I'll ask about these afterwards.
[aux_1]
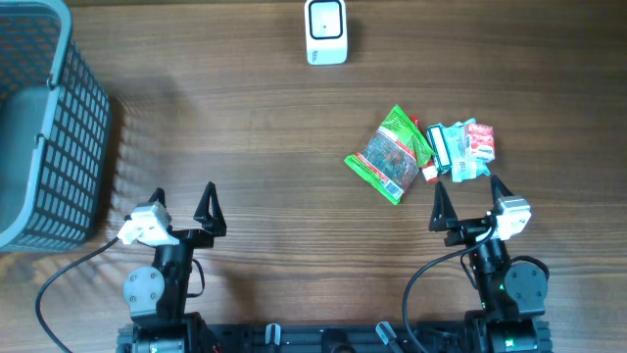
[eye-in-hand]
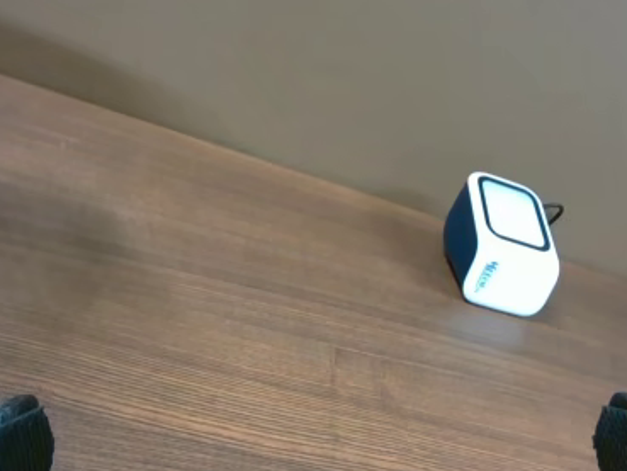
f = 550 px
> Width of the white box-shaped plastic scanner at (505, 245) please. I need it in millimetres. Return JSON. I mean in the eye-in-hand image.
{"result_mm": 114}
